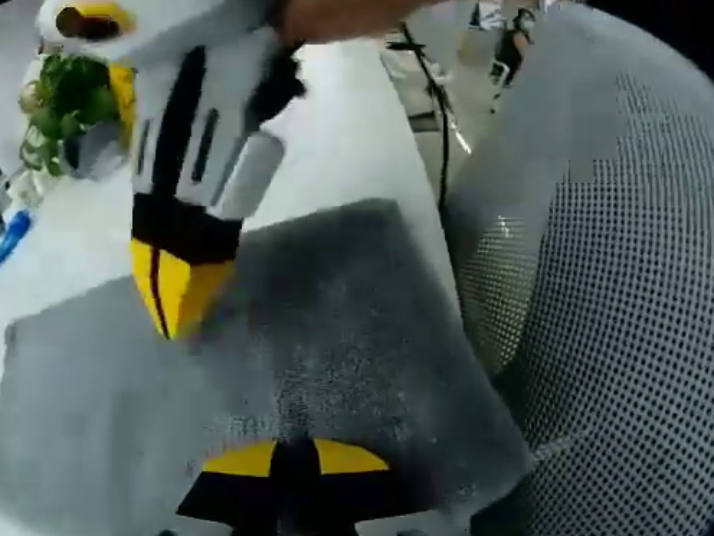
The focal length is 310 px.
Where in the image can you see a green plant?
[72, 104]

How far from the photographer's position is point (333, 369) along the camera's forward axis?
131mm

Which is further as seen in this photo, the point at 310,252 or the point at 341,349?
the point at 310,252

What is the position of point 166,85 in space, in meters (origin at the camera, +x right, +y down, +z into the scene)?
(-0.069, -0.074, 0.085)

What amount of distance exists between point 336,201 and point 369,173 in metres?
0.04

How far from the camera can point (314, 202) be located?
0.732 ft

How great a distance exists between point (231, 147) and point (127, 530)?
18.2 centimetres

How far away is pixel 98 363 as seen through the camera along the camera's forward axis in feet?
0.44

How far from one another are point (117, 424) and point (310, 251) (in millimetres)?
150

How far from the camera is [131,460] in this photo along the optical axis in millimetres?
100

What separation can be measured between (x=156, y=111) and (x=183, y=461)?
0.512 feet

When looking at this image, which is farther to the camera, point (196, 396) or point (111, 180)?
point (111, 180)

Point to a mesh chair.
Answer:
[619, 327]

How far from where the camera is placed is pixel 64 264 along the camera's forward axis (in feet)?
0.73

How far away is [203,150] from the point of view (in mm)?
89

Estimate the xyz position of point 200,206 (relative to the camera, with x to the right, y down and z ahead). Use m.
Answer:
(-0.053, -0.023, 0.095)

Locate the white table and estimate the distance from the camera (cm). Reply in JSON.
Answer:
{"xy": [331, 140], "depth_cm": 29.0}

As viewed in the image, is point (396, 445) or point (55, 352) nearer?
point (396, 445)

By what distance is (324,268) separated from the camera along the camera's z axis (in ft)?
0.52

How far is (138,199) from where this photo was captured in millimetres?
104
